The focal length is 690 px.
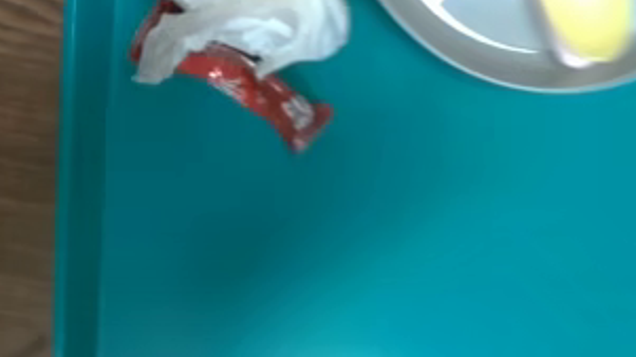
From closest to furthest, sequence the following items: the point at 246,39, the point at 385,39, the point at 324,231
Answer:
the point at 246,39
the point at 385,39
the point at 324,231

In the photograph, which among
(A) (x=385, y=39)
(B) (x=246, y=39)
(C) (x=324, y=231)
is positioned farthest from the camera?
(C) (x=324, y=231)

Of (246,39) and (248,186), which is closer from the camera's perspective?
(246,39)

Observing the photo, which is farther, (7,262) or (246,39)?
(7,262)

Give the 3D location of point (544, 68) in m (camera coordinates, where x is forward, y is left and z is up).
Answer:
(0.287, -0.097, 0.047)

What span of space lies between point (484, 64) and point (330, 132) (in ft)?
0.24

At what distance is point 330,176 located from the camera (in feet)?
1.02

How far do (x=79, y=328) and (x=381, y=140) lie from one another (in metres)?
0.16

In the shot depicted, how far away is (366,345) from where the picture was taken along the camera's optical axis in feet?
1.09

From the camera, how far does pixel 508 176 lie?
1.015 feet

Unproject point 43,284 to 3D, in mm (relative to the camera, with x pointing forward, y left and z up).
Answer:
(329, 126, -49)

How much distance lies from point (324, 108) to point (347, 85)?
0.58 inches

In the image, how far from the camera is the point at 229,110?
0.30 m

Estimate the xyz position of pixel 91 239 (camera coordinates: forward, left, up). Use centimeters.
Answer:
(31.6, 10.0, -2.7)

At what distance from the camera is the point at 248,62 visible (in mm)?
280

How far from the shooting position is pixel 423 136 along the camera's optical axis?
305 millimetres

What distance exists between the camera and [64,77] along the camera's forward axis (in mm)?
288

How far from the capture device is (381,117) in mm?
304

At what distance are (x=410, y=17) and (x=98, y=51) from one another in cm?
13.0

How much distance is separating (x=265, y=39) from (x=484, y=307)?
0.17m

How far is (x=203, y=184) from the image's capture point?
0.31 metres

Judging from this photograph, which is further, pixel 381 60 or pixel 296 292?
pixel 296 292

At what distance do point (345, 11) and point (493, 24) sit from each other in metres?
0.07
